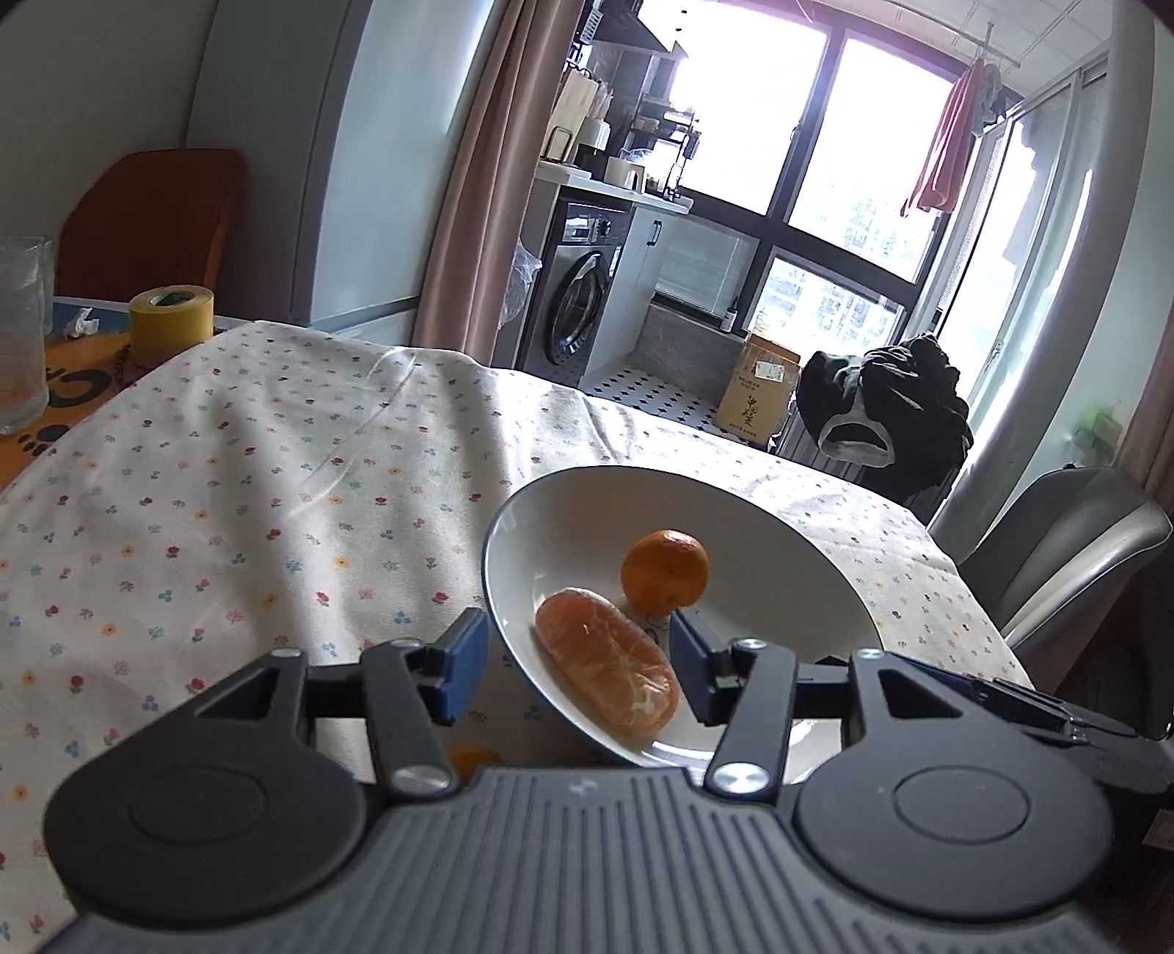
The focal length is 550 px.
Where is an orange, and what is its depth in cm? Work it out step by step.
Pixel: (666, 564)
Edge pixels: (623, 589), (706, 554)
Apparent size = √((706 − 623)² + (589 − 554)²) = 90 px
Real size ≈ 4.5 cm
Distance = focal length × real size / apparent size = 550 × 4.5 / 90 = 27.5 cm
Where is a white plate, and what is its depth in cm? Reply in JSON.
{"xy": [569, 528], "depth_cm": 28.6}
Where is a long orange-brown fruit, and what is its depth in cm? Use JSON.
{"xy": [601, 650], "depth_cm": 21.8}
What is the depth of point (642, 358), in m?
2.824
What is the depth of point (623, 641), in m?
0.221
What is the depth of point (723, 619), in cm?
28.3
